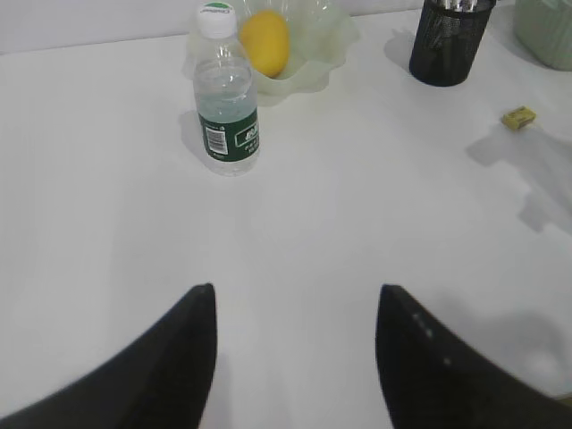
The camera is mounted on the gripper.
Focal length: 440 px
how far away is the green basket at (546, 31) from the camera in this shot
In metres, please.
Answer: The green basket at (546, 31) is at a depth of 0.578 metres.
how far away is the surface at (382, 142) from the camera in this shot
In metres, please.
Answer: The surface at (382, 142) is at a depth of 0.508 metres.
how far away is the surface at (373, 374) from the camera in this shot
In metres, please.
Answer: The surface at (373, 374) is at a depth of 0.344 metres.
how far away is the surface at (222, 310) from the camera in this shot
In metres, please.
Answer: The surface at (222, 310) is at a depth of 0.377 metres.
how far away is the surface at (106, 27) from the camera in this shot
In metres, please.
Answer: The surface at (106, 27) is at a depth of 0.628 metres.
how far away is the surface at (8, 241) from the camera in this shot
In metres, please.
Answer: The surface at (8, 241) is at a depth of 0.424 metres.
